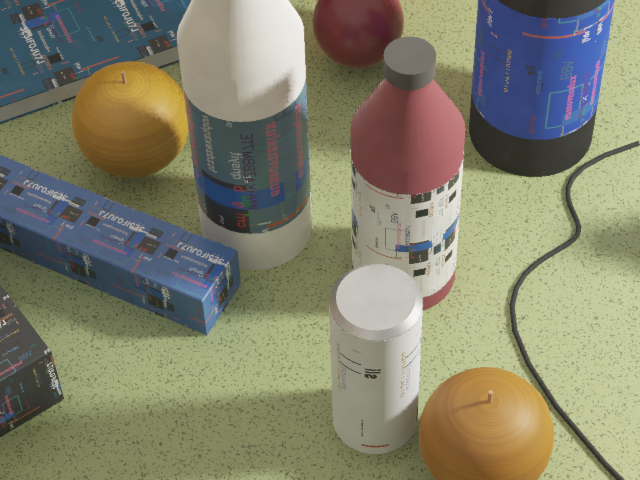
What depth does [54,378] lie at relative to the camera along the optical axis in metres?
1.04

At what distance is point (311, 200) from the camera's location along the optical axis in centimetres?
115.4

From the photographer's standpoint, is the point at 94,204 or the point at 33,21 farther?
the point at 33,21

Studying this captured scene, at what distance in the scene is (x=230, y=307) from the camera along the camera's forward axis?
1101 mm

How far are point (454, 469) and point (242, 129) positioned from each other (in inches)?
9.40

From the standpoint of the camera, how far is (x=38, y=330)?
3.586ft

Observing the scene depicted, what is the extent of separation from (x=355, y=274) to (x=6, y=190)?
28.9cm

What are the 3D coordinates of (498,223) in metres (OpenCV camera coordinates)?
(0.122, -0.011, 1.138)

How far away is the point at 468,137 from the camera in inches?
46.69

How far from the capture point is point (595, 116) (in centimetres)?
115.7

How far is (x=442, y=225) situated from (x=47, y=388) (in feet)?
0.87

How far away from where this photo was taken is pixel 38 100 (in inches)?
47.44

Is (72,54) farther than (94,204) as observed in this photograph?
Yes

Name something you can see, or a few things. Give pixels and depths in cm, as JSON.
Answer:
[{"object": "bottle", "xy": [408, 172], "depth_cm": 97.9}]

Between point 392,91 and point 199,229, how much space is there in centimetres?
23.2

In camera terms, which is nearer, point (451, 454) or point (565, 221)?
point (451, 454)

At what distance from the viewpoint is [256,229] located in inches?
42.67

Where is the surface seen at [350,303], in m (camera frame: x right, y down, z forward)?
(0.017, 0.036, 0.936)
